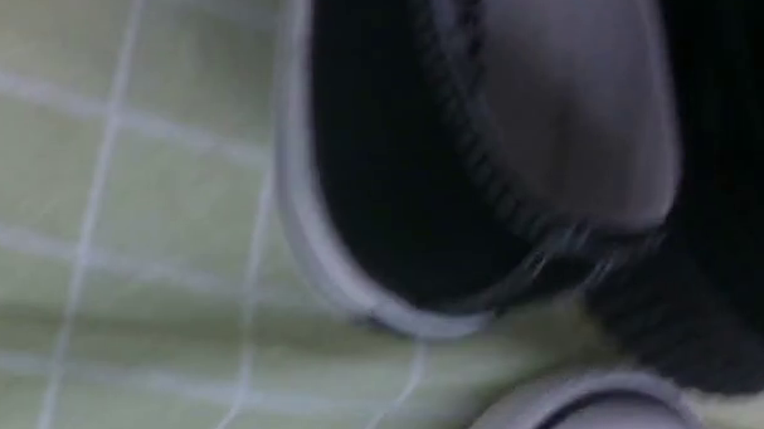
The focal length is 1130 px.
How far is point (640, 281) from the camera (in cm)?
26.0
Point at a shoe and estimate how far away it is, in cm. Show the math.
Position in the image: (482, 156)
Opposite edges: (280, 113), (674, 113)
Span in the image = 674 - 280 = 394 px
Physical span ≈ 8.2 cm
Depth = focal length * physical span / span in the image = 1130 * 8.2 / 394 = 23.5 cm
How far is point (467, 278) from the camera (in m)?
0.233
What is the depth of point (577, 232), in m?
0.217
